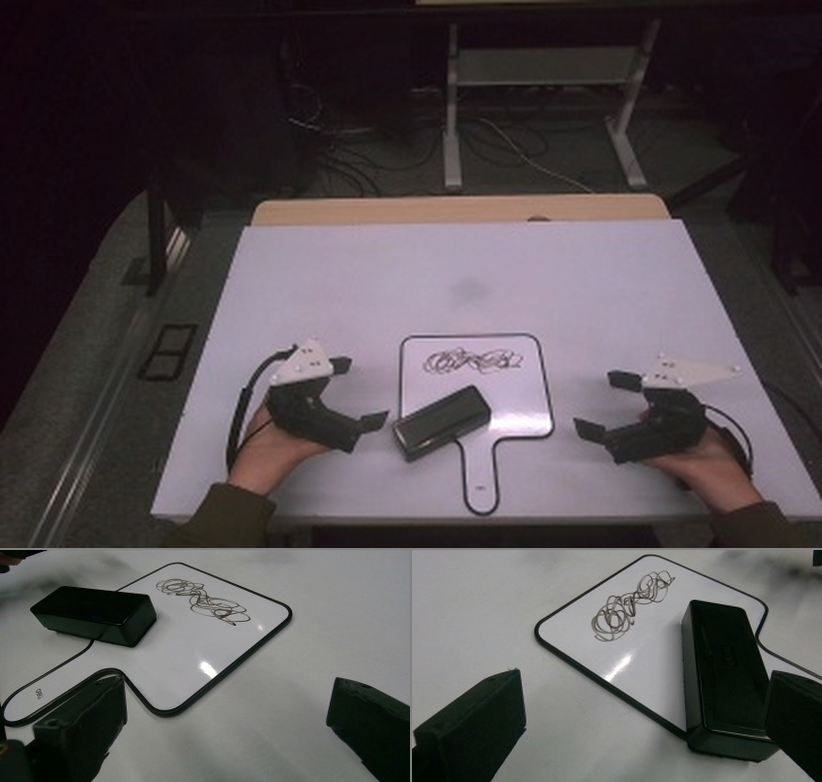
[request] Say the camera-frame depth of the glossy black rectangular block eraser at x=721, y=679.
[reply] 0.153 metres
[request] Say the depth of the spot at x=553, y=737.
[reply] 0.153 metres
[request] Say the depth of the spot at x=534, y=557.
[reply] 0.287 metres
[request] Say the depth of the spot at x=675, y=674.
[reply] 0.191 metres
